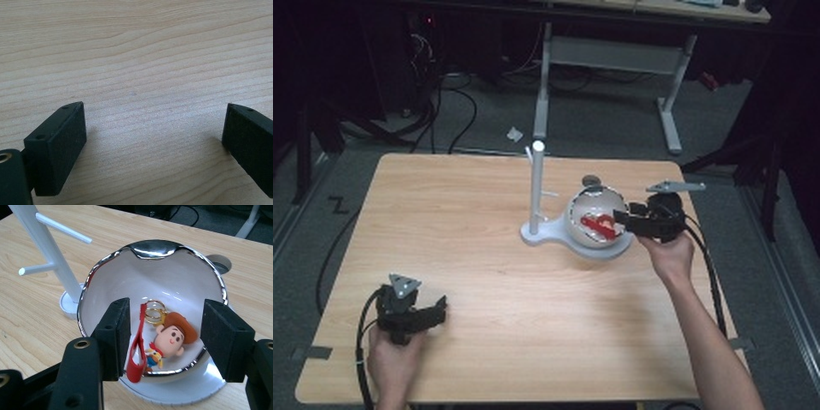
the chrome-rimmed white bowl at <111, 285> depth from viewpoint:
212 millimetres.
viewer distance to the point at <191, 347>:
174 millimetres.
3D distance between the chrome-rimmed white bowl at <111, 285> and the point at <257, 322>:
189 millimetres.
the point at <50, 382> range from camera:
70 millimetres.
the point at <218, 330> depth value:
83 millimetres.
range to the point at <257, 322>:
227 millimetres.
